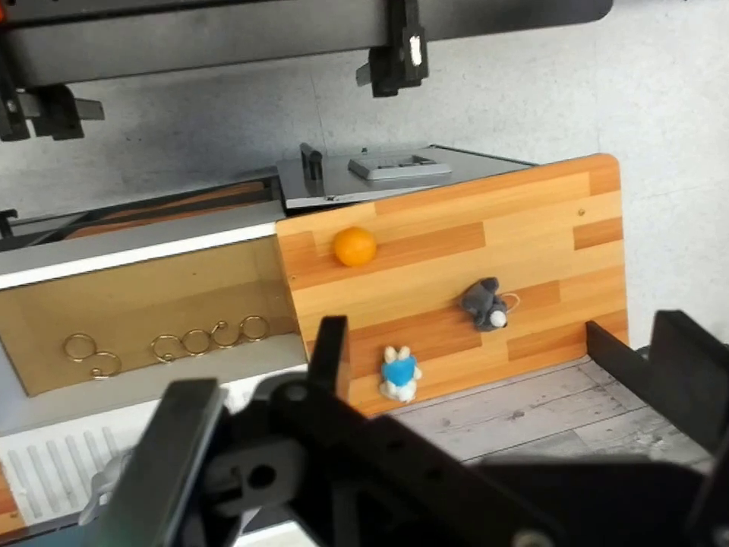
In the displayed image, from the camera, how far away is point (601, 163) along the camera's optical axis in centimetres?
58.9

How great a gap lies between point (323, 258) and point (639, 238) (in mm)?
924

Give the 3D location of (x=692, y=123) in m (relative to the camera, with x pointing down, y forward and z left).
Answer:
(-0.327, 1.160, -0.712)

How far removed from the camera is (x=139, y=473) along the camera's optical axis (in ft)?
0.305

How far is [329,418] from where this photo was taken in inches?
4.10

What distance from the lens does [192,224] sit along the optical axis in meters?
0.645

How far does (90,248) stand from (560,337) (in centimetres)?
52.5

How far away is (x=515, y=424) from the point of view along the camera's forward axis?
0.567m

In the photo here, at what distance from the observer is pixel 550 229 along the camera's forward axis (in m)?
0.601

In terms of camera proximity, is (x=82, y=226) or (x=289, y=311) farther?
(x=82, y=226)

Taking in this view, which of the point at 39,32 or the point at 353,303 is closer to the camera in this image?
the point at 39,32

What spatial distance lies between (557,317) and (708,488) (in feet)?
1.921

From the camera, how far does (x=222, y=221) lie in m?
0.639

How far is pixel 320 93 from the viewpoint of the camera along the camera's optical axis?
1.046 metres

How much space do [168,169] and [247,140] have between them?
0.151 m

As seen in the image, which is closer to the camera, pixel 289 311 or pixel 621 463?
pixel 621 463

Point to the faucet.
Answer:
(104,480)

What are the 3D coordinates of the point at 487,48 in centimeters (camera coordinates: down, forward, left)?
(-43.6, 106.1, -23.7)
